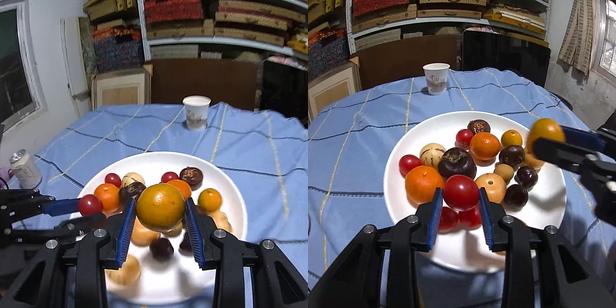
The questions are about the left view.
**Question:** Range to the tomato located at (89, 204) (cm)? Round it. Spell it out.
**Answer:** Seventeen centimetres

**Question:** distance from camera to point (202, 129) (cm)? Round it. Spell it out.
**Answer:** Forty-five centimetres

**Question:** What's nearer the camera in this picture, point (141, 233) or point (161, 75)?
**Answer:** Point (141, 233)

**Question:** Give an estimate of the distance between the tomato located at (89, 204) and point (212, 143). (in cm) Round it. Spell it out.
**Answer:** Thirty-three centimetres

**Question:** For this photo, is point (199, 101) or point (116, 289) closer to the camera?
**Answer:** Point (116, 289)

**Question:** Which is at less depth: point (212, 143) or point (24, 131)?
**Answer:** Point (212, 143)

